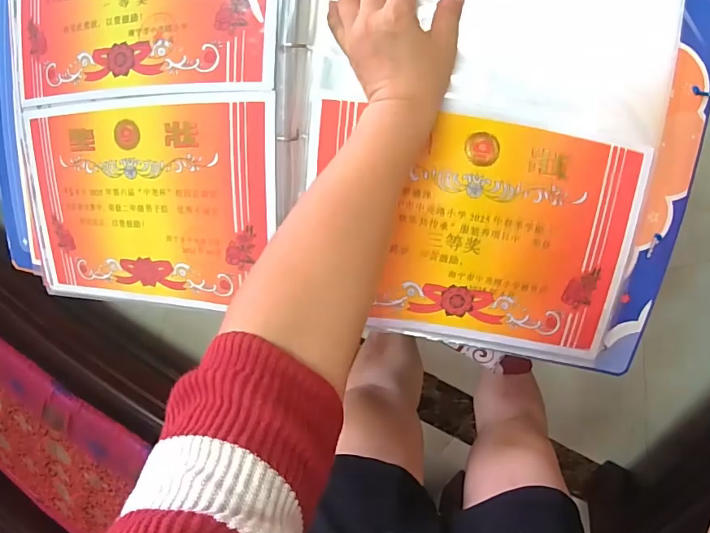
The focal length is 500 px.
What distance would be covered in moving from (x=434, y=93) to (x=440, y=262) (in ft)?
0.520

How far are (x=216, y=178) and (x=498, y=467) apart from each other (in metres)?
0.463

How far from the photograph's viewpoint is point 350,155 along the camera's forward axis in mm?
327

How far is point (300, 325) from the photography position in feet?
0.928

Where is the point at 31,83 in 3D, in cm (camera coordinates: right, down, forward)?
(-33.9, -20.0, 41.9)

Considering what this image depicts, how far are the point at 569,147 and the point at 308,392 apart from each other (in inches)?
11.21

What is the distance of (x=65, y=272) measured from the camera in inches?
20.36

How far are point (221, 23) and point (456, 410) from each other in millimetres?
1022

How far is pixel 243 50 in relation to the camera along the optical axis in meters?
0.380

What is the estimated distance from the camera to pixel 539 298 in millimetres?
438

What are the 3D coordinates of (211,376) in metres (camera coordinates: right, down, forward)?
(-0.077, 0.057, 0.254)

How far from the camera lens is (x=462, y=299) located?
0.458m

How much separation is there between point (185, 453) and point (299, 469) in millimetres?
59

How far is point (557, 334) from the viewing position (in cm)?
44.0

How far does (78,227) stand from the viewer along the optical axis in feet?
1.584

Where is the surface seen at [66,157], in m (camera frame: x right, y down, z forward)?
(-0.299, -0.119, 0.448)

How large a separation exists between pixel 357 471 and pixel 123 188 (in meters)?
0.398

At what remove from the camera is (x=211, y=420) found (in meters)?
0.236
